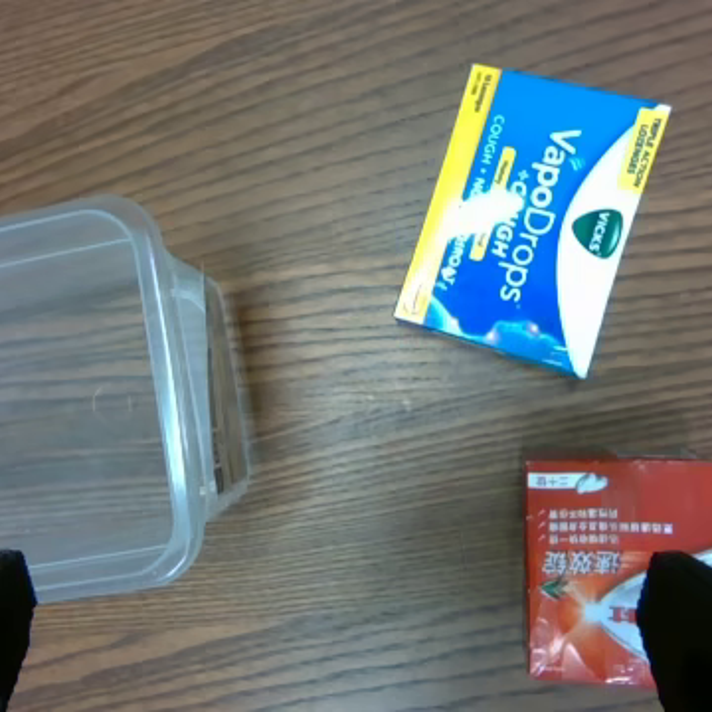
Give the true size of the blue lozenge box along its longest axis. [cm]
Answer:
around 11.2 centimetres
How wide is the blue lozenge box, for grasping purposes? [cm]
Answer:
around 7.9 centimetres
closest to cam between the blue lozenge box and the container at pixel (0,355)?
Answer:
the blue lozenge box
